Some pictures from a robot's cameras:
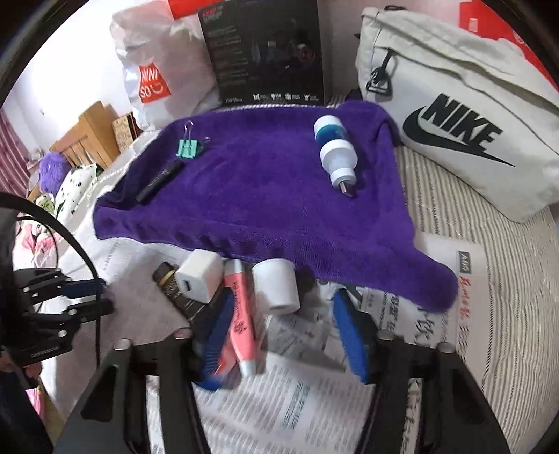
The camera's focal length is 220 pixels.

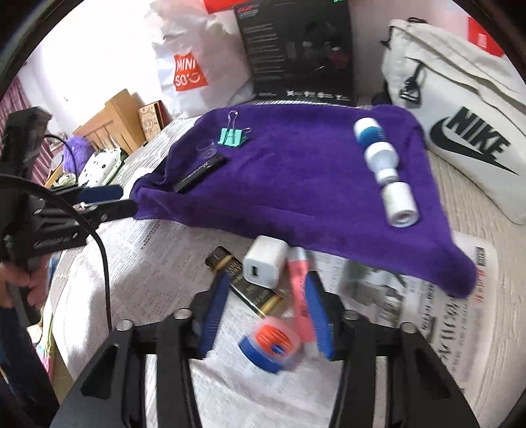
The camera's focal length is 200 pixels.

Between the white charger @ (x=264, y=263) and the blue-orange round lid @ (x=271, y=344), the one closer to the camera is the blue-orange round lid.
